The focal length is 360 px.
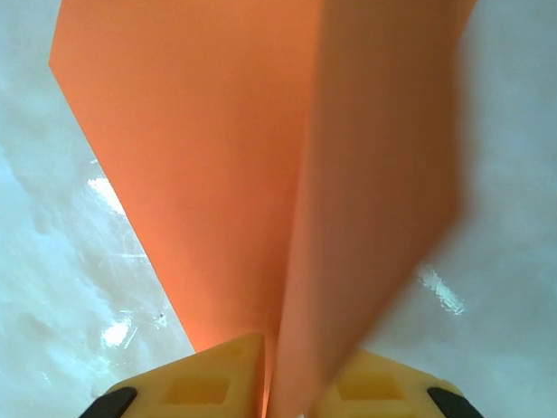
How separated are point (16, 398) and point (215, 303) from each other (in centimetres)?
8.0

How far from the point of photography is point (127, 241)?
104mm

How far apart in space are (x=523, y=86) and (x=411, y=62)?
2.9 centimetres

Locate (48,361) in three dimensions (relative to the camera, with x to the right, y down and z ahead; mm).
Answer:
(-75, 49, 114)

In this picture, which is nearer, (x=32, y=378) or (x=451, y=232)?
(x=451, y=232)

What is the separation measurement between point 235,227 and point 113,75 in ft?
0.166

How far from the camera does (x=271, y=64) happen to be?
89mm

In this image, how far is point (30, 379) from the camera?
0.380 ft

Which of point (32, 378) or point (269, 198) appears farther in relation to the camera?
point (32, 378)

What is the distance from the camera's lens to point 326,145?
0.301ft

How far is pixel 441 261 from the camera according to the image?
97mm

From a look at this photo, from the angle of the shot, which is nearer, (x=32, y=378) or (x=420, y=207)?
(x=420, y=207)

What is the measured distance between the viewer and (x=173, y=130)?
0.309 feet

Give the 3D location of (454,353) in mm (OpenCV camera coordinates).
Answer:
(51, 42, 102)

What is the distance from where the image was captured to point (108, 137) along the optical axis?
0.096m

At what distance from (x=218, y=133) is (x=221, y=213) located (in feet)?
0.070

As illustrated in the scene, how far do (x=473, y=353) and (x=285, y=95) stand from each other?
0.295 ft

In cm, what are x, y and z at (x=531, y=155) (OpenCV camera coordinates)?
(6.5, -1.4, 9.0)

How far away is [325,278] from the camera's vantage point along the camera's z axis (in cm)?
9.9

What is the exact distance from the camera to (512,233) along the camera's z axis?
94 millimetres

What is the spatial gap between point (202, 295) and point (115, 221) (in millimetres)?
33
